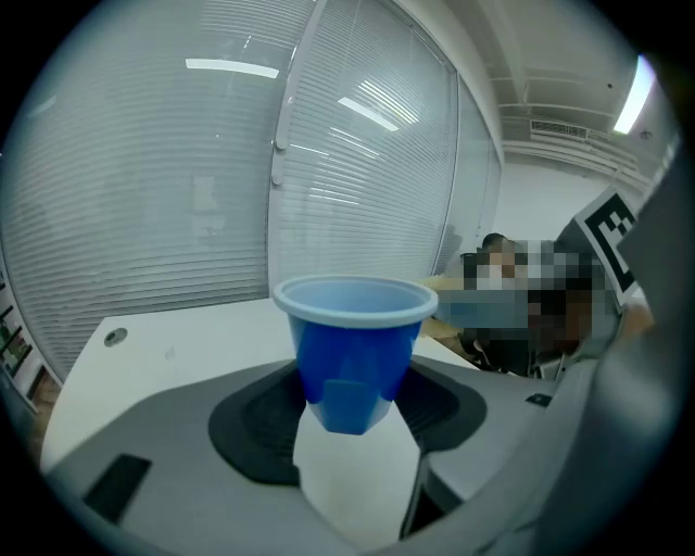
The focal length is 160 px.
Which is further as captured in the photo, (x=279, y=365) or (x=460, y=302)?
(x=460, y=302)

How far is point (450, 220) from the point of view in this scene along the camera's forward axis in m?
1.006

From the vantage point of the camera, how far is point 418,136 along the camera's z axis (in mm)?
584

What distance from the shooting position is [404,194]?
66.2 cm

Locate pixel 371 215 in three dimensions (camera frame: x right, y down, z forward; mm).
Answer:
(99, -227, 599)

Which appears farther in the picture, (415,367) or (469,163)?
(469,163)

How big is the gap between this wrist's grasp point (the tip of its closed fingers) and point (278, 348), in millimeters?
228

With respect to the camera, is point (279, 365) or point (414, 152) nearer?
point (279, 365)

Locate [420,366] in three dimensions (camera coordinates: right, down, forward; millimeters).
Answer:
(35, 42, 66)

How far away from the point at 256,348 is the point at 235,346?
0.136 feet

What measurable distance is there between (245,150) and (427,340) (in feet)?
2.082

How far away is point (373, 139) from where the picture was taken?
1.565 ft

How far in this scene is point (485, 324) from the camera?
3.41 inches

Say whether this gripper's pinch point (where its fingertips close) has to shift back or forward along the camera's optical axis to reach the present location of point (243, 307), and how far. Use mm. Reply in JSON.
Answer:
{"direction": "forward", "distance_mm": 251}

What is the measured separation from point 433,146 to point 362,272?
77.2cm

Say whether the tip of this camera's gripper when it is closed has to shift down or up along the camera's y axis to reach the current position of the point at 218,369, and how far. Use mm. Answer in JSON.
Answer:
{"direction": "down", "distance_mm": 99}

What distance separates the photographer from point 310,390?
0.068 meters

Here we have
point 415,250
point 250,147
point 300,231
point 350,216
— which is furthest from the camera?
point 415,250

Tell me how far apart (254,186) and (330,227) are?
257mm

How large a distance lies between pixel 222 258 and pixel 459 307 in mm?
489

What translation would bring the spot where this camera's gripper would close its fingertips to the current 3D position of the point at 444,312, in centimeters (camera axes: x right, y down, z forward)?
(6.7, -2.5, 0.2)

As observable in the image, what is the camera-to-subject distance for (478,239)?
1.647 meters

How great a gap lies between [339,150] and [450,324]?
21.34 inches

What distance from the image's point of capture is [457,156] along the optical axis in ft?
2.688

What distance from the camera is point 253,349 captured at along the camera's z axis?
10.21 inches

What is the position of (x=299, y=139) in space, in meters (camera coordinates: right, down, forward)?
(-0.127, -0.367, 0.359)

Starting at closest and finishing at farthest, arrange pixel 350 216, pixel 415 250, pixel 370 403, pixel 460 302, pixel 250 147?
pixel 370 403 → pixel 460 302 → pixel 250 147 → pixel 350 216 → pixel 415 250
